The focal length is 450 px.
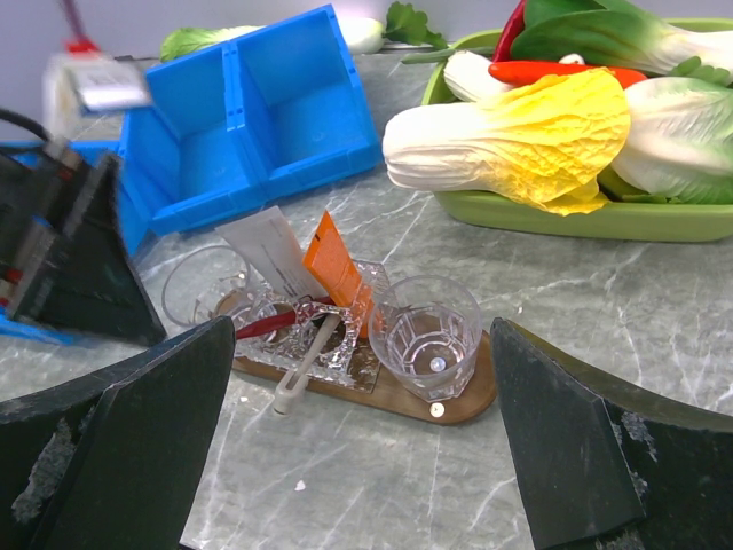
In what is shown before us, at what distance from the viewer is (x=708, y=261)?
42.9 centimetres

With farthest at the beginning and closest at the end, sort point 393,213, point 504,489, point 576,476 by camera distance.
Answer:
point 393,213 → point 504,489 → point 576,476

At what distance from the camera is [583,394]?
0.274 ft

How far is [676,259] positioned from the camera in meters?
0.44

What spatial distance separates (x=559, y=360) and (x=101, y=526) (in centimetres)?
9.9

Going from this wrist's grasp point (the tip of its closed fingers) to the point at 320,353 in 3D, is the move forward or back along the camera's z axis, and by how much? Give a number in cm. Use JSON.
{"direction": "forward", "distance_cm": 19.7}

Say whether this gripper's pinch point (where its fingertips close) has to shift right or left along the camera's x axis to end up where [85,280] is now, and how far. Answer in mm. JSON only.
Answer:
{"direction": "left", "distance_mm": 158}

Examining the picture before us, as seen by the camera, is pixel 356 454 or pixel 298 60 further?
pixel 298 60

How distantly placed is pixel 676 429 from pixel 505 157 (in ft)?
1.08

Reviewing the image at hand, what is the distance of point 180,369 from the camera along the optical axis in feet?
0.36

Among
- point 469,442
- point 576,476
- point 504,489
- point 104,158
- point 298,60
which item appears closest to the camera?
point 576,476

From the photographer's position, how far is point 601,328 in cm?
41.8

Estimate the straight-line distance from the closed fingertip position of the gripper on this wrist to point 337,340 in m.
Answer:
0.21

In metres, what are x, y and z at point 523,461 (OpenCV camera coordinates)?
(0.038, 0.048, 0.115)

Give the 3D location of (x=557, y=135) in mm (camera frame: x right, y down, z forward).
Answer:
(137, -103, 337)

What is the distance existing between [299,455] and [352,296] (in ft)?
0.55

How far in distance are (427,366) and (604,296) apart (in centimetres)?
18.7

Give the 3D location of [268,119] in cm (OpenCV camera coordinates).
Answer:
(-15.8, -22.6, 66.4)

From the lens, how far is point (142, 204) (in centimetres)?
53.9

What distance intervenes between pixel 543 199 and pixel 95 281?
12.70 inches

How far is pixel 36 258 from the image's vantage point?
0.23 m

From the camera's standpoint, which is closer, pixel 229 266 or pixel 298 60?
pixel 229 266

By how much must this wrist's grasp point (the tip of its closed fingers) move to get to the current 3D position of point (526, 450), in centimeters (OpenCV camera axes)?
(4.4, 2.7, -3.6)

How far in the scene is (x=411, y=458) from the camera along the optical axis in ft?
1.29

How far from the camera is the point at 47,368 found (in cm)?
53.1

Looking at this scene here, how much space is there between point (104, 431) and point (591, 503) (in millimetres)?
88
